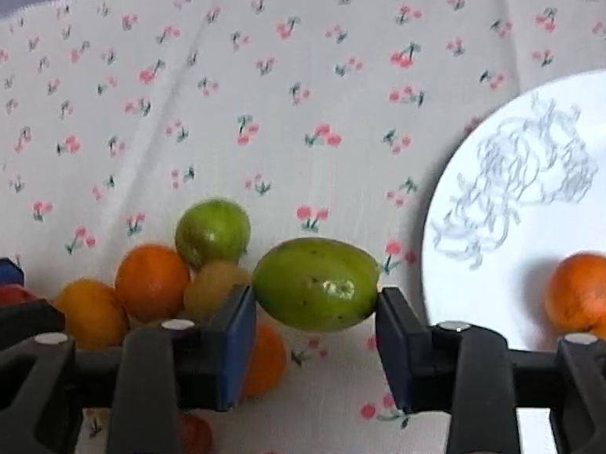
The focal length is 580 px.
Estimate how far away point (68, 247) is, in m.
0.27
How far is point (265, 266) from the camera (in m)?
0.15
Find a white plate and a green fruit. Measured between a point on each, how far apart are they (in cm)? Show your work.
White plate: pixel (595, 161), depth ≈ 24.0 cm
Green fruit: pixel (318, 285), depth ≈ 14.2 cm
Difference in the image plane ≈ 12.9 cm
Depth difference = 24.0 − 14.2 = 9.8 cm
Straight-line distance = √(difference in the image plane² + depth difference²) = √(12.9² + 9.8²) = 16.2 cm
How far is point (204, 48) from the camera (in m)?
0.35
